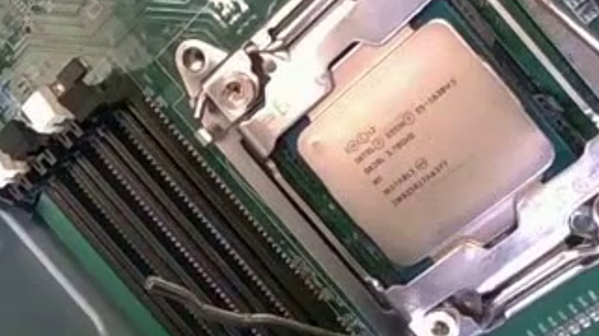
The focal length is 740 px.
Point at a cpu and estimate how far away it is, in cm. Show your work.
Position in the image: (428, 144)
Edge pixels: (348, 60), (484, 214)
Span in pixels = √((484 - 348)² + (214 - 60)²) = 205 px
Actual span ≈ 4.3 cm
Depth = focal length × actual span / span in pixels = 740 × 4.3 / 205 = 15.5 cm
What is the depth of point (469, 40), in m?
0.15
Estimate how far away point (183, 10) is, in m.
0.17
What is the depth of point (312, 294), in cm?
17.8
